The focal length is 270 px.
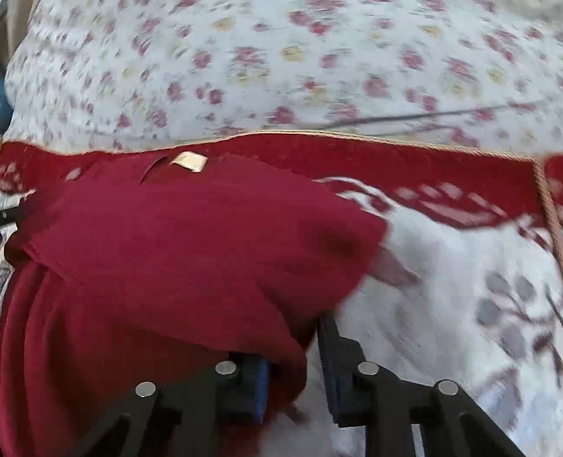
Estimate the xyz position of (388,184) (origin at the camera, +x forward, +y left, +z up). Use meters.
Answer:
(0.241, -0.103, 0.045)

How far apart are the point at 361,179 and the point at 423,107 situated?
13.5 centimetres

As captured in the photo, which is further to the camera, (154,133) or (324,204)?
(154,133)

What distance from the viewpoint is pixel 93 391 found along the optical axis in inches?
4.27

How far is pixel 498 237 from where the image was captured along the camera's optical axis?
7.17 inches

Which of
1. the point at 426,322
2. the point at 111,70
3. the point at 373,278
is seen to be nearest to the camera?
the point at 426,322

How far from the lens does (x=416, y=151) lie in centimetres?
27.9

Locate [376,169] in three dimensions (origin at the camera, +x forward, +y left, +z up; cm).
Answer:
(26.2, -10.0, 6.4)

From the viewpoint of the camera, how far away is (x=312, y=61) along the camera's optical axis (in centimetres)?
26.7

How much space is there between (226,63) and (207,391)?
13.58 inches

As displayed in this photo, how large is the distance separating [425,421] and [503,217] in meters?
0.243

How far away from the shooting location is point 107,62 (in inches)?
12.51

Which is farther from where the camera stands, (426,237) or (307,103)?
(307,103)

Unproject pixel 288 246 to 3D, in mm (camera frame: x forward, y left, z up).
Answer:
(151, -4, -10)

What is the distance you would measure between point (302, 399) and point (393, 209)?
6.56 inches

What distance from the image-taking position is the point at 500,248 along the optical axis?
0.174m

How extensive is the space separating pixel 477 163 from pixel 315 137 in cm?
20.8

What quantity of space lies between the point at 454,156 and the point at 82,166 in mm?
559

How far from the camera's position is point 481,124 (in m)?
0.244

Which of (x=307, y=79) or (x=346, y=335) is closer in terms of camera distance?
(x=346, y=335)

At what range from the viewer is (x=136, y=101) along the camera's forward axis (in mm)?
330

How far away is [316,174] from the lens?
26.7 cm

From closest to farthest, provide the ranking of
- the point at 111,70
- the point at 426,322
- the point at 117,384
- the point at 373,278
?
the point at 117,384 → the point at 426,322 → the point at 373,278 → the point at 111,70
